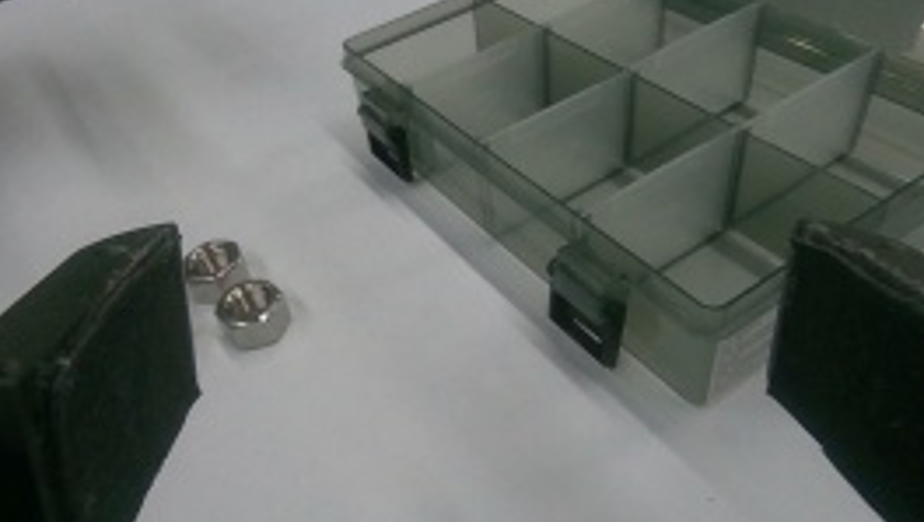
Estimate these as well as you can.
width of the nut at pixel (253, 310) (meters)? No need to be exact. Approximately 0.02 m.
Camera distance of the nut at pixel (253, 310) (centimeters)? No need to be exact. Approximately 25 cm.
